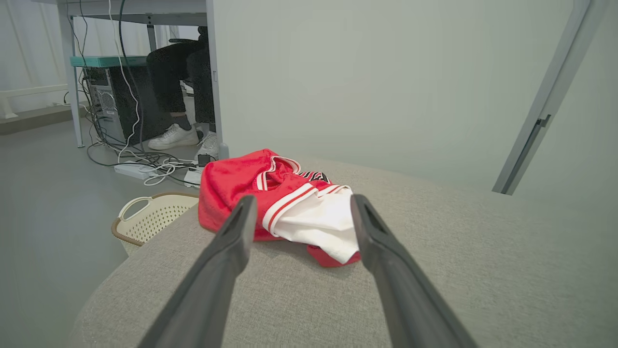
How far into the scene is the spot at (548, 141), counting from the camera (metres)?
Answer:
0.632 m
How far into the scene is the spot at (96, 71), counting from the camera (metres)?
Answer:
1.136 m
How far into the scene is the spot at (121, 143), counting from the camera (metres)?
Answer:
1.321 m
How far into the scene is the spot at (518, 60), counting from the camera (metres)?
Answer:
0.575 m
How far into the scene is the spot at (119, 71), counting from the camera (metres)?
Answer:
1.166 m
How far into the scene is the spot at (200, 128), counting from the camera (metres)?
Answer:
1.687 m
